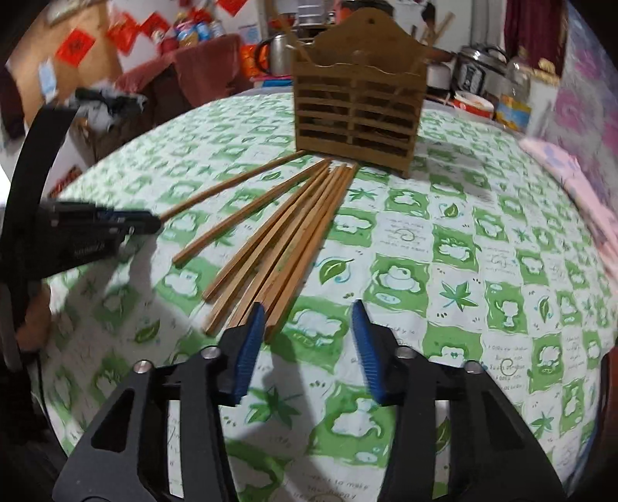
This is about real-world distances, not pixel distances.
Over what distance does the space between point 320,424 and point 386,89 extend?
27.2 cm

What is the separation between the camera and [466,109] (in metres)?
0.44

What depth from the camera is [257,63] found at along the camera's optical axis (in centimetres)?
85.0

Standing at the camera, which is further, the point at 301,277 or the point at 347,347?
the point at 301,277

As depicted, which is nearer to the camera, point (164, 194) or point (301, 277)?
point (301, 277)

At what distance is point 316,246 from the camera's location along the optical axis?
6.85 inches

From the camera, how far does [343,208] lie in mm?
206

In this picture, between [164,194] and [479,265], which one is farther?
[164,194]

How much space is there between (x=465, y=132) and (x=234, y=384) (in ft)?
1.81

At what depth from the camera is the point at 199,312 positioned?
13.9cm

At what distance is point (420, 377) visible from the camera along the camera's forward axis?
0.06m

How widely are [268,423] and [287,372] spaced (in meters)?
0.03

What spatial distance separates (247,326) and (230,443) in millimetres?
68

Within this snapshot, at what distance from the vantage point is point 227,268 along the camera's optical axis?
0.16 metres

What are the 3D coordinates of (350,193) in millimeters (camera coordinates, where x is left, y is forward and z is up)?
(-39, 223, 52)

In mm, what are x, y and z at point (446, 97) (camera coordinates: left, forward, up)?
(-501, 632, 550)

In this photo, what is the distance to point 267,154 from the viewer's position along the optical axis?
11.23 inches

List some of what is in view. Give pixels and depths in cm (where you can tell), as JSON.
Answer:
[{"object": "pink cloth", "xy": [572, 166]}, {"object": "slatted wooden utensil holder", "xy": [355, 100], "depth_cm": 21.1}]
